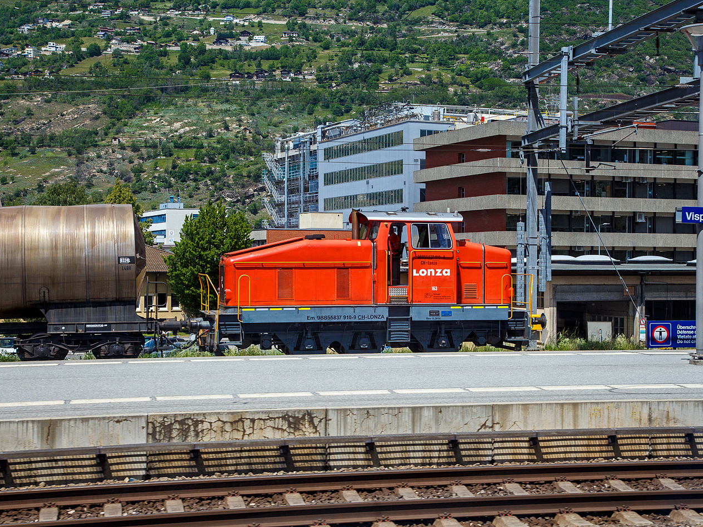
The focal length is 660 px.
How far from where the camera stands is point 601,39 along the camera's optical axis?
19996 mm

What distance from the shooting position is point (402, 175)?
69.7 meters

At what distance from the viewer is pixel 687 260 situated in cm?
5314

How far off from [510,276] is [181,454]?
1281 cm

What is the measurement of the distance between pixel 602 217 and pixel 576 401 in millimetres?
44500

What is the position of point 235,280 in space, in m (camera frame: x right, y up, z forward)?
(-3.22, -0.48, 18.46)

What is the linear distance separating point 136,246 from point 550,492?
12.9 meters

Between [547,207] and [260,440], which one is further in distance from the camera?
[547,207]

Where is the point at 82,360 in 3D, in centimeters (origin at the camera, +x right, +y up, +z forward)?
(-675, -244, 1670)

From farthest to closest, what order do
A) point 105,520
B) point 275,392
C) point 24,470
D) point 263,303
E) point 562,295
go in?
point 562,295, point 263,303, point 275,392, point 24,470, point 105,520

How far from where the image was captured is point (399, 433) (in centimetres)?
1036

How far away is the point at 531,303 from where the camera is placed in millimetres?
20097

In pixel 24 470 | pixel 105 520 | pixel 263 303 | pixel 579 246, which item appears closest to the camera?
pixel 105 520

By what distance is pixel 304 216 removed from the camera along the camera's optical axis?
225ft

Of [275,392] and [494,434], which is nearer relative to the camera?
[494,434]

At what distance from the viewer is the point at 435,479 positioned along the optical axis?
29.2 feet

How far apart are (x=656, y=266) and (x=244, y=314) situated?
28.3 metres

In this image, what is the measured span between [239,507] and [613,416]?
21.0 ft

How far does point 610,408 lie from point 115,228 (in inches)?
510

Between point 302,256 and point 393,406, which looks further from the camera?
point 302,256

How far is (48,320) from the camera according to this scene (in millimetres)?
17447

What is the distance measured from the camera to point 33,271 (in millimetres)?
17059

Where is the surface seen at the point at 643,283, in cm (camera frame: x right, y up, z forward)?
(1679, -112, 3791)
